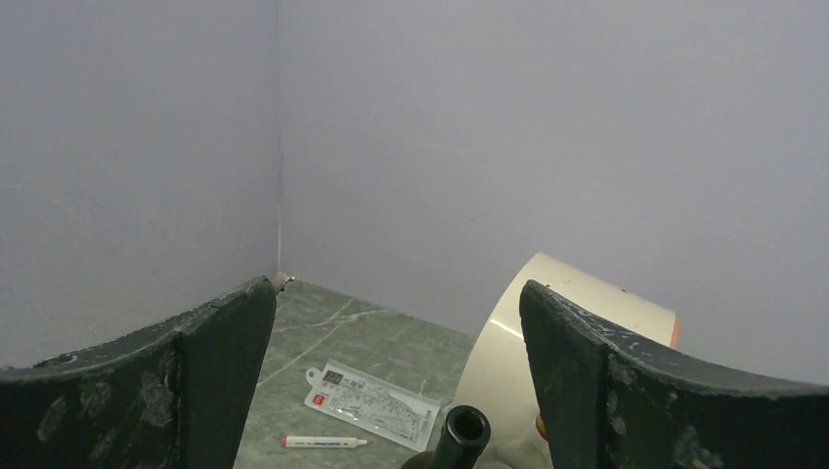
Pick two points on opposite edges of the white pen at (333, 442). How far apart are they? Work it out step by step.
True size ≈ 11.1 cm
Edge pixels: (281, 442), (370, 442)
Size in the image = 370 − 281 = 89 px
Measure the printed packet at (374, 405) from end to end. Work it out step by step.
True size ≈ 19.0 cm
Edge pixels: (306, 379), (433, 428)
Size in the image = √((433 − 306)² + (428 − 379)²) = 136 px
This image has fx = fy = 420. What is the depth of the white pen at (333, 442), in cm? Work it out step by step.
Distance = focal length × true size ÷ size in the image = 420 × 11.1 ÷ 89 = 52.4 cm
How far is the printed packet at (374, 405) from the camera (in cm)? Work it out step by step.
Distance = focal length × true size ÷ size in the image = 420 × 19.0 ÷ 136 = 58.7 cm
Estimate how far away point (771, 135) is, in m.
0.477
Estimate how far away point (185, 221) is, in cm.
48.8
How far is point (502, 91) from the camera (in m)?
0.538
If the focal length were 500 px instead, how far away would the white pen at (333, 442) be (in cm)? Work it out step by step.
Distance = focal length × true size ÷ size in the image = 500 × 11.1 ÷ 89 = 62.4 cm
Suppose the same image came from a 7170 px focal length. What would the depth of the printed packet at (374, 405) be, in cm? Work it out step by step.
Distance = focal length × true size ÷ size in the image = 7170 × 19.0 ÷ 136 = 1001.7 cm
